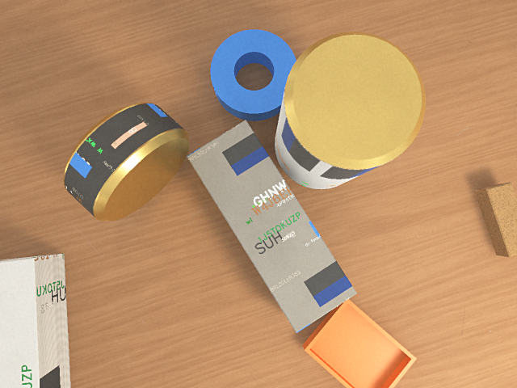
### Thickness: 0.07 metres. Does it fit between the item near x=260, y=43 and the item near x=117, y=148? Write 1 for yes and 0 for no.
0

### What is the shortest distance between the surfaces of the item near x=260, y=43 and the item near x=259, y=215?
0.01 metres.

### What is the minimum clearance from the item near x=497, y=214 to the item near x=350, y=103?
0.10 metres.

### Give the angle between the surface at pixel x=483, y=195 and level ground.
89°.

